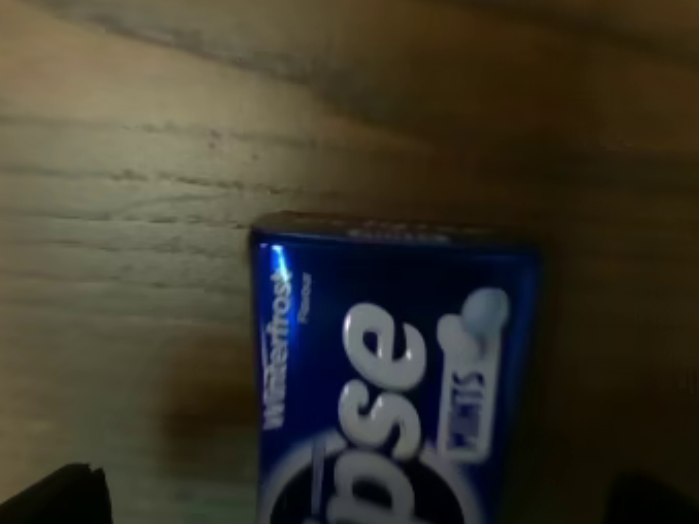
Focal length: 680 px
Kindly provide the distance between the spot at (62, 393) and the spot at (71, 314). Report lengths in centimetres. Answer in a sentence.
A straight line from the spot at (62, 393) to the spot at (71, 314) would be 1.4 centimeters long.
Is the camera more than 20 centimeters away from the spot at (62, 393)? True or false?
False.
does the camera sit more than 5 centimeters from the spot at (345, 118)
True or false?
True.
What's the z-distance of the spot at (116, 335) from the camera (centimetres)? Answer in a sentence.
The z-distance from the camera to the spot at (116, 335) is 11.3 centimeters.
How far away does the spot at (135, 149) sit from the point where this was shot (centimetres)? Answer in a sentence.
The spot at (135, 149) appears at a camera distance of 10.9 centimeters.
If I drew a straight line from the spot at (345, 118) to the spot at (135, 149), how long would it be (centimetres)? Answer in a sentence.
The straight-line distance between the spot at (345, 118) and the spot at (135, 149) is 3.4 centimeters.
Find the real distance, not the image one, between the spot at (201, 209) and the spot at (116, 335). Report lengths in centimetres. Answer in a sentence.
The segment joining the spot at (201, 209) and the spot at (116, 335) has a length of 2.6 centimeters.
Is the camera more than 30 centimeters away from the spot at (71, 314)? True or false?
False.
